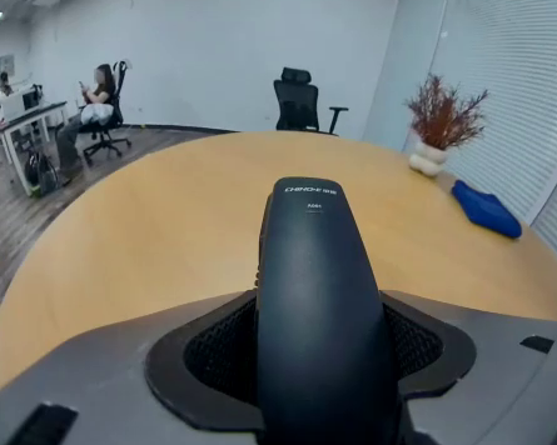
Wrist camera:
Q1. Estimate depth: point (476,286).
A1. 15.0cm.

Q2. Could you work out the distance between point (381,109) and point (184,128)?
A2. 273.7cm.

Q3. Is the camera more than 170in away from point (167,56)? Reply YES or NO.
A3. NO.

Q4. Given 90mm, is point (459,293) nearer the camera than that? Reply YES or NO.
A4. NO.

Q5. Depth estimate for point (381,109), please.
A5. 160.7cm.

